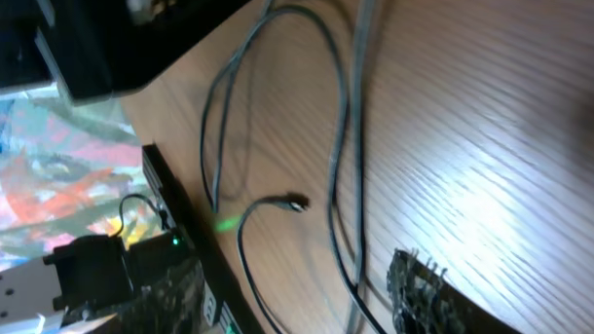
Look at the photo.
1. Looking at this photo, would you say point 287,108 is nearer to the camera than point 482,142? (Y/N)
N
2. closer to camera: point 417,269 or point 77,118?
Point 417,269
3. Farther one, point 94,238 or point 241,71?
Point 94,238
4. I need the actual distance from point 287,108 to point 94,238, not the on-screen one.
30.7 centimeters
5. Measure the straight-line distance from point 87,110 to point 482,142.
94.5 centimeters
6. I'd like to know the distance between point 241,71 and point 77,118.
78.0 centimeters
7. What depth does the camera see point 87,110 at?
81.8 centimeters
